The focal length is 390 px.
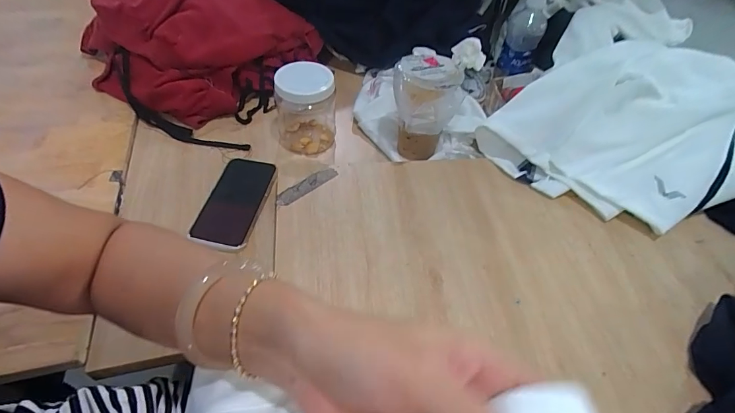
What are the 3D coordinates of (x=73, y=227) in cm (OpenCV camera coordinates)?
(-20.7, 1.5, 28.0)

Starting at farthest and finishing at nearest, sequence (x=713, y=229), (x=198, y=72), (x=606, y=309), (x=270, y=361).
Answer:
(x=198, y=72), (x=713, y=229), (x=606, y=309), (x=270, y=361)

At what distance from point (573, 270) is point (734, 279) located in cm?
20.7

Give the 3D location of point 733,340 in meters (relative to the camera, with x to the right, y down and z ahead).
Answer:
(0.386, 0.141, 0.420)

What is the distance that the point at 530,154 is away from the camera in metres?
0.592

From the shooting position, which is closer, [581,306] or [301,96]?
[581,306]

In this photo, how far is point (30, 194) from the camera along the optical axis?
10.45 inches

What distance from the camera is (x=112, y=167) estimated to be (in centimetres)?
59.7

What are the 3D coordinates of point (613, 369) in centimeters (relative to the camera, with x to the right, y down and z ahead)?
(26.1, 17.2, 42.4)

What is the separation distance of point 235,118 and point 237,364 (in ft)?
1.850

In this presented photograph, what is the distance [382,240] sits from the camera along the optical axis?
20.11 inches

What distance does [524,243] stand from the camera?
0.519 m

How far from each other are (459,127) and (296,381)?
1.899ft

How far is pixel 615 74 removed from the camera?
0.573 metres

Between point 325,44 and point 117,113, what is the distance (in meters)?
0.420

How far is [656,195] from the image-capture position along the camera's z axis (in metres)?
0.545

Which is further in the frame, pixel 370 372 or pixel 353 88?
pixel 353 88

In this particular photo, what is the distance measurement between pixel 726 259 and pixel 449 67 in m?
0.454

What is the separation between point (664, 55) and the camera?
639mm

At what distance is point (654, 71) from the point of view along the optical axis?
599 mm

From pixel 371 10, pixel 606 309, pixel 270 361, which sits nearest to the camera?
pixel 270 361

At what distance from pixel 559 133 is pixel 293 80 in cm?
40.9

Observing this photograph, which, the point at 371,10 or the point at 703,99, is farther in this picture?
the point at 371,10
